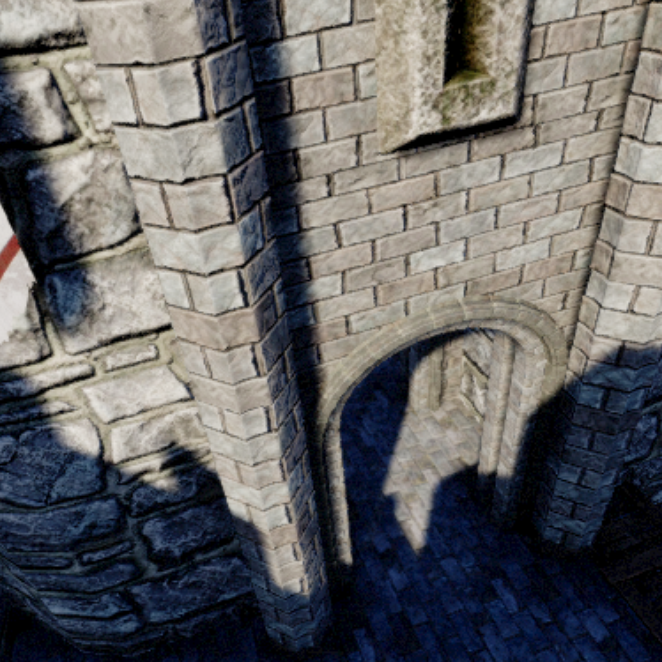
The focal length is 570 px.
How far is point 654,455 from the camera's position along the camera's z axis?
6.65m

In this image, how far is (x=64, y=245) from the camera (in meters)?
3.00

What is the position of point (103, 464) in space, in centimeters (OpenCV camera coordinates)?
(-166, 97, 399)

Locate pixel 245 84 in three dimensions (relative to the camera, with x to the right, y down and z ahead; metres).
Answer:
(-0.39, -1.10, 2.48)

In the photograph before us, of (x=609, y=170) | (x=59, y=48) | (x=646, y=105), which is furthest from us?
(x=609, y=170)

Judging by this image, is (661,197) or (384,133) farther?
(661,197)

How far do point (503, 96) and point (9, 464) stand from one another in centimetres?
388

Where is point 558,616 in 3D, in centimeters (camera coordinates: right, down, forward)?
(215, 274, 569)

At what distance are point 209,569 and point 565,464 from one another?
11.0ft

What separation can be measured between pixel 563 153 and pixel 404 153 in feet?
3.73

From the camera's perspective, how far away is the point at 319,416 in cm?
424

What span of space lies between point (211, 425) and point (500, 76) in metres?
2.63

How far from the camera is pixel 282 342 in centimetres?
335

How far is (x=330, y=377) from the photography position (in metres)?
4.18

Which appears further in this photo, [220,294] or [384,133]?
[384,133]

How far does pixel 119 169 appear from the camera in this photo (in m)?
2.88

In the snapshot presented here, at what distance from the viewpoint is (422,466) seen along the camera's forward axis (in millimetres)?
7176

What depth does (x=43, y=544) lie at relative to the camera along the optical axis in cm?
432

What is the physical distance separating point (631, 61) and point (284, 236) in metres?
2.34

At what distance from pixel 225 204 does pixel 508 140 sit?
1951 mm

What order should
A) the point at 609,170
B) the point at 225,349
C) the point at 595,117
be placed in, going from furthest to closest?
the point at 609,170
the point at 595,117
the point at 225,349

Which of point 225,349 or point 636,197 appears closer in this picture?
point 225,349

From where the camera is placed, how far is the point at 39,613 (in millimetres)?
5424
